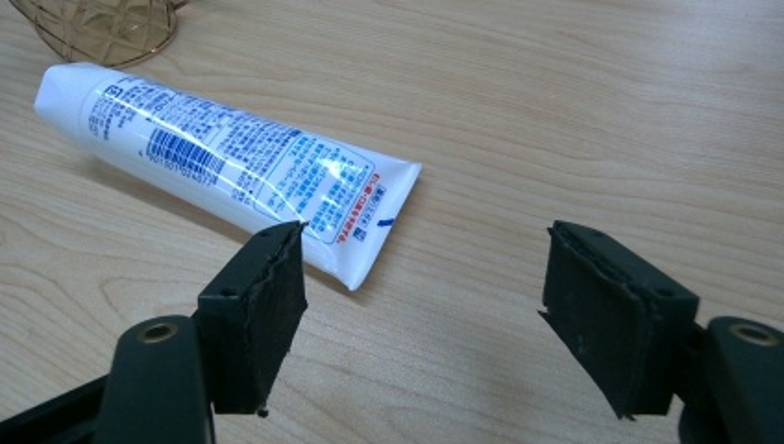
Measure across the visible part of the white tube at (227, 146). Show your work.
Real span ≈ 14.9 cm
Edges: (68, 65), (389, 229)
Apparent span = √((389 - 68)² + (229 - 65)²) = 360 px
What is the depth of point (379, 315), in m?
0.142
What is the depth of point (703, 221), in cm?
15.8
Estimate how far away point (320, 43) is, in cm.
23.5
